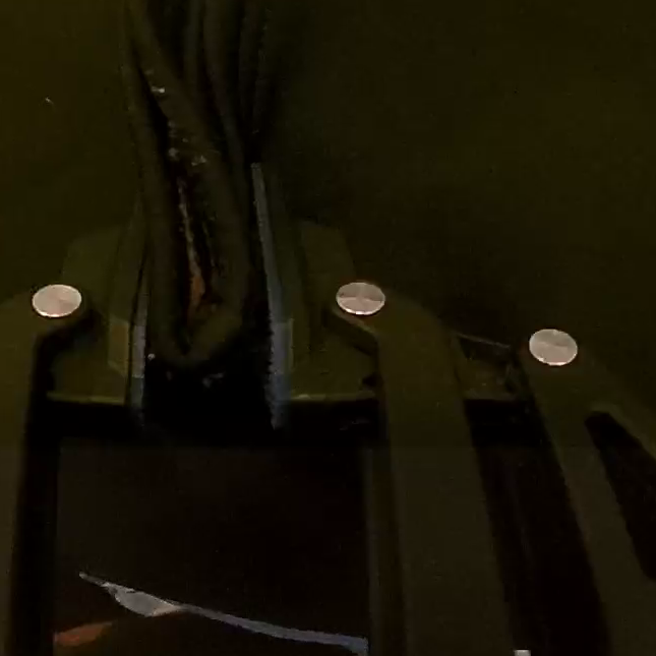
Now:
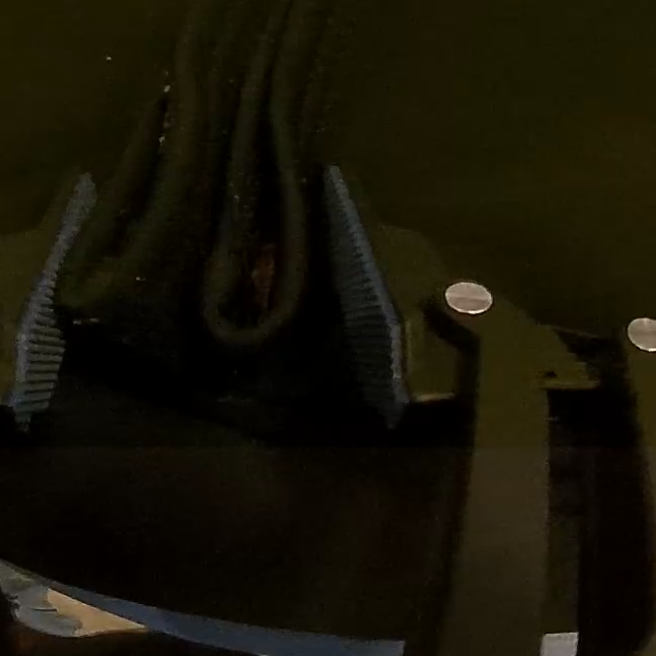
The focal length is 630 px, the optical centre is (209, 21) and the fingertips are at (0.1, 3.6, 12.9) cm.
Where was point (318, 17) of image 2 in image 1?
[233, 19]
